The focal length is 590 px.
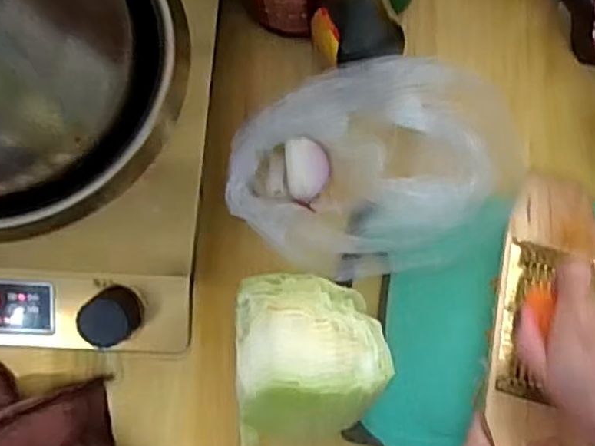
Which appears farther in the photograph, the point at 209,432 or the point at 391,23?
the point at 209,432

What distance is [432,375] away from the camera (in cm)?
52.6

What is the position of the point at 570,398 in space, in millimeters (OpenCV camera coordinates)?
(177, 113, 362)

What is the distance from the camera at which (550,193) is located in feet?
1.724

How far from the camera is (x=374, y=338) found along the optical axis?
490mm

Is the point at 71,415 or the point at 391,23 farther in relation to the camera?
the point at 71,415

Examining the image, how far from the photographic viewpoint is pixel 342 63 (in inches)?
18.88

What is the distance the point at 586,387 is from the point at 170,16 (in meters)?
0.418

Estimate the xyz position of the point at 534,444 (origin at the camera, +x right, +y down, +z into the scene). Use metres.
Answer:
(0.170, 0.157, 0.405)

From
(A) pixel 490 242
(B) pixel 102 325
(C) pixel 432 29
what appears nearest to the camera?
(B) pixel 102 325

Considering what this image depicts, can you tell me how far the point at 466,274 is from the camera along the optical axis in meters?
0.517

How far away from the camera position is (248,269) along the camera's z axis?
1.827 feet

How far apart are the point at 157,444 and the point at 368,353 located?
0.211 metres

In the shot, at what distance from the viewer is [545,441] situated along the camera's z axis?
1.329ft

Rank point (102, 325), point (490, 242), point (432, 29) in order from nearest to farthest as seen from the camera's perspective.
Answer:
1. point (102, 325)
2. point (490, 242)
3. point (432, 29)

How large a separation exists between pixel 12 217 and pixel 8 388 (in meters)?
0.168

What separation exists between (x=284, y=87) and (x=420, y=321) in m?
0.260

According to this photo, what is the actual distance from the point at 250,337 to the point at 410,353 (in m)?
0.152

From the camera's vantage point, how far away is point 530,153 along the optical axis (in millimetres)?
550

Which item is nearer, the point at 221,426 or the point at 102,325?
the point at 102,325

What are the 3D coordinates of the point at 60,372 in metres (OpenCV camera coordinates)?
(-0.203, 0.130, 0.557)

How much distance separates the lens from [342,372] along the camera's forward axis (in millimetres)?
456

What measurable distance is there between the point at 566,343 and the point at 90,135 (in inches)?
14.47
